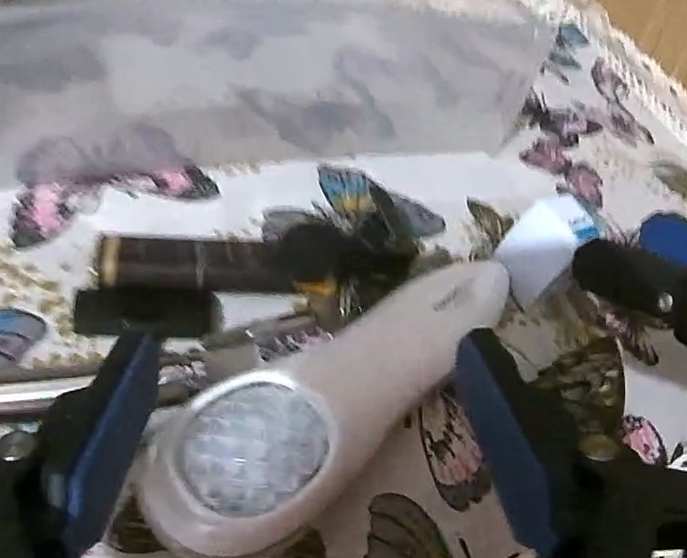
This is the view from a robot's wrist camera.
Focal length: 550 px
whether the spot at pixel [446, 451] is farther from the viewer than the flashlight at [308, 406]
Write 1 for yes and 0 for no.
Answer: 1
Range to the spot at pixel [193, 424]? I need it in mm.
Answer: about 113 mm
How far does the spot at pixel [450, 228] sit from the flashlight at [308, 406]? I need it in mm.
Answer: about 129 mm
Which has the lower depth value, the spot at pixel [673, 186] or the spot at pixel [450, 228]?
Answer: the spot at pixel [450, 228]
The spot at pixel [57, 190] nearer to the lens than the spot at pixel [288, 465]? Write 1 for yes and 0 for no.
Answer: 0
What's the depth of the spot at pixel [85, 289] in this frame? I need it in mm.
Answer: about 154 mm
